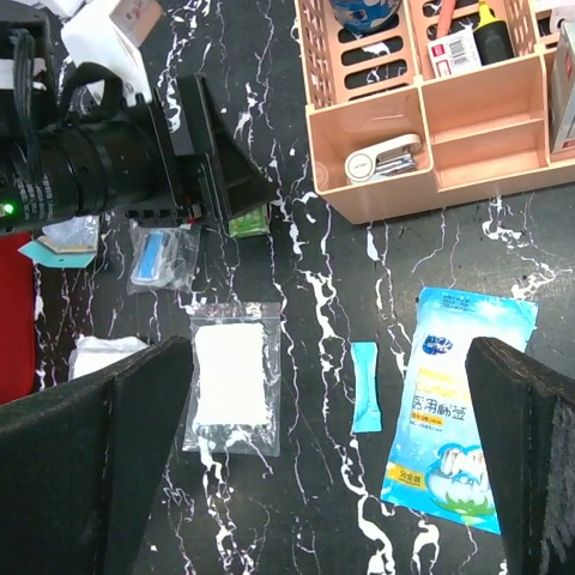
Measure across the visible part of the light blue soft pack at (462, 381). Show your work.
True span ≈ 17.4 cm
Edges: (439, 516), (477, 295)
Span in pixels = √((477 - 439)² + (516 - 295)²) = 224 px
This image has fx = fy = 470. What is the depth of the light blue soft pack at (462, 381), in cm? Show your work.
Depth = focal length · true span / span in pixels = 470 · 17.4 / 224 = 36.5 cm
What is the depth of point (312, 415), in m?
0.408
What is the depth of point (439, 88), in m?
0.326
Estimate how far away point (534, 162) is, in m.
0.370
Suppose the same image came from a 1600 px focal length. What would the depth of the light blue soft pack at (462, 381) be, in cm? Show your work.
Depth = focal length · true span / span in pixels = 1600 · 17.4 / 224 = 124.3 cm
